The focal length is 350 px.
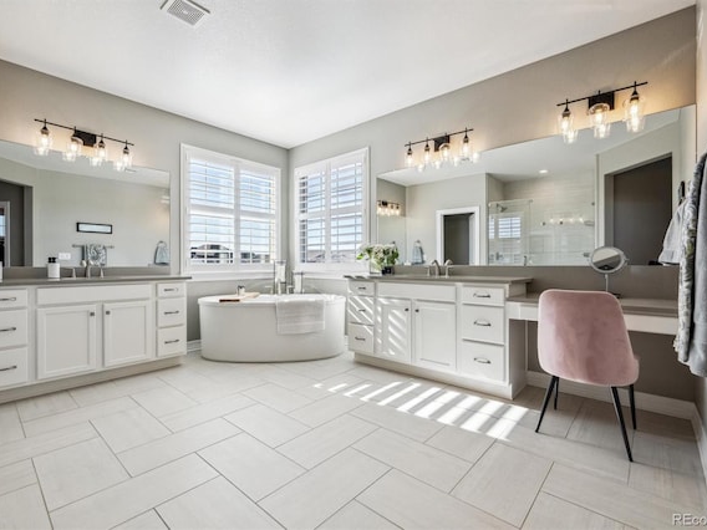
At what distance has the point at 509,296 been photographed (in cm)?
264

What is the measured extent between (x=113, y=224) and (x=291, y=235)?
2220 millimetres

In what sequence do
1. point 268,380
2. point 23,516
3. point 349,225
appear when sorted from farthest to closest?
1. point 349,225
2. point 268,380
3. point 23,516

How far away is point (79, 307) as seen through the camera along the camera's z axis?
2.92 metres

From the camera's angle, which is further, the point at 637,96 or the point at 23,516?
the point at 637,96

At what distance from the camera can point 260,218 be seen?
16.0 ft

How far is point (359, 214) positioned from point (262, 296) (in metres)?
1.61

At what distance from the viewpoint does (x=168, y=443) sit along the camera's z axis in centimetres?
205

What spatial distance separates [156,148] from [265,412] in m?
3.12

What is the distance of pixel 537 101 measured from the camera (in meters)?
2.92

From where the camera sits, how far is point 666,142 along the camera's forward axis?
95.3 inches

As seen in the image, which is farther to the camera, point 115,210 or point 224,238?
point 224,238

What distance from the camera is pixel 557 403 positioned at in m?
2.56

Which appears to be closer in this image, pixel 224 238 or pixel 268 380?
pixel 268 380

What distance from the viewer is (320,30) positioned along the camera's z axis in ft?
8.31

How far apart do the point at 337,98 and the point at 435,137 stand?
3.55ft

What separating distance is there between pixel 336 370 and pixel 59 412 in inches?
84.4

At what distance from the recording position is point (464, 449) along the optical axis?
197 centimetres

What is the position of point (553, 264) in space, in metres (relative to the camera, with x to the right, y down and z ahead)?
(1.65, 0.00, 2.87)

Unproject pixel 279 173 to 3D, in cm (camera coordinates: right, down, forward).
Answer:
(-108, -133, 508)

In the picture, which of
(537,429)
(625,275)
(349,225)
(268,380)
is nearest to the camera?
(537,429)

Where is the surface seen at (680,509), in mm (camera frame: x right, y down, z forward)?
(1406, 1052, 1491)

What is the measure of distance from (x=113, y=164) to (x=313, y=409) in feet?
10.3
